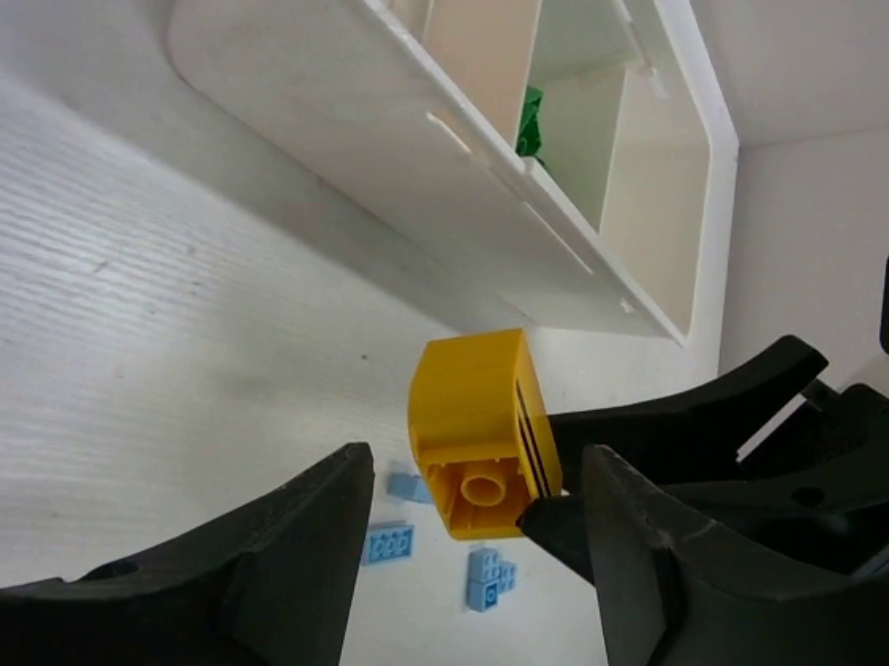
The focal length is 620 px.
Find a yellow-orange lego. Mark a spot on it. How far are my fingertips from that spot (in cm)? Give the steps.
Where the fingertips would meet: pixel (485, 456), depth ≈ 14.9 cm
Yellow-orange lego: pixel (483, 446), depth ≈ 16.7 cm
Forward = object depth - fingertip depth = 16.7 - 14.9 = 1.8 cm
Right of the fingertips ≈ -0.1 cm
Down from the fingertips ≈ -0.1 cm
Distance = √(forward² + right² + down²) = √(1.8² + (-0.1)² + (-0.1)²) = 1.8 cm
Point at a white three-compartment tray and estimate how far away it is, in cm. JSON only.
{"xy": [396, 95], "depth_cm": 17.1}
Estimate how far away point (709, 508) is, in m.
0.174
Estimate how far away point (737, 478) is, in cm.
23.5
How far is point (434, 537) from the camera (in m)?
0.317
